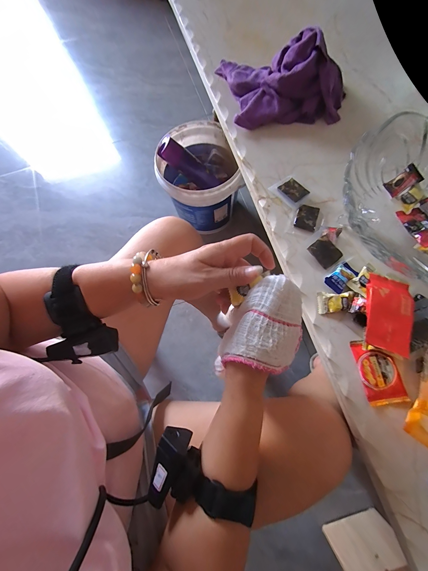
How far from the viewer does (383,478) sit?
0.280 metres

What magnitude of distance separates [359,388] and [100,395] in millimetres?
323

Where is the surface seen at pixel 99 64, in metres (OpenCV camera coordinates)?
(-0.536, -1.038, 1.127)

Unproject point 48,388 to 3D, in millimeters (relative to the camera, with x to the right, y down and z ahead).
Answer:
(-126, 79, 182)

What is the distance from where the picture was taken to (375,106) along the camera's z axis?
440mm

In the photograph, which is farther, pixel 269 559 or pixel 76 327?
pixel 269 559

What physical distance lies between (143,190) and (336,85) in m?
0.737

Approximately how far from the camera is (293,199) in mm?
384

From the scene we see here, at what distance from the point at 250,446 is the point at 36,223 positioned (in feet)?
3.515

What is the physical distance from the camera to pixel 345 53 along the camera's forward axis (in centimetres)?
47.9

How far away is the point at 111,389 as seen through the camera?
30.9cm

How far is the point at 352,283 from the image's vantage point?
1.120 ft

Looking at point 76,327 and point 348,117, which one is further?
point 348,117

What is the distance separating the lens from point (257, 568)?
614 mm

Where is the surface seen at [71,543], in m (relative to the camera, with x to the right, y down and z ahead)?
(-0.086, 0.154, 0.144)

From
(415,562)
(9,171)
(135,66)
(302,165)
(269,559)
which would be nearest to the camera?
(415,562)

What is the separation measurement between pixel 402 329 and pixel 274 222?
225mm

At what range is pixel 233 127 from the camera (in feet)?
1.450

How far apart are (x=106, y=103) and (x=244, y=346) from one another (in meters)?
1.339

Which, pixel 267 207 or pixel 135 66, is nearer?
pixel 267 207

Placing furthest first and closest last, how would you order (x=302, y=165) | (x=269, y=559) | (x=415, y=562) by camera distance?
(x=269, y=559) → (x=302, y=165) → (x=415, y=562)

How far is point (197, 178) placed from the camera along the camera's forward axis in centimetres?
74.6

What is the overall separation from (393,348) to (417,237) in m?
0.155
